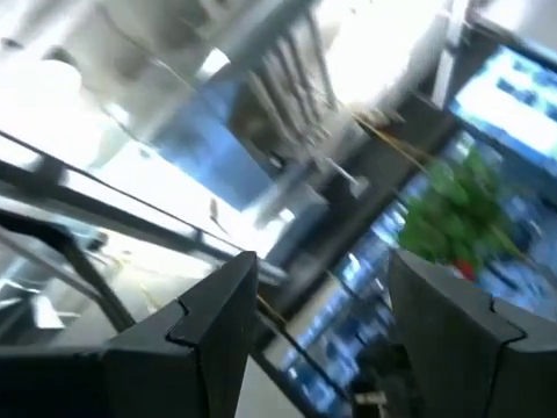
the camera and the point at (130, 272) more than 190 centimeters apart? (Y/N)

Y

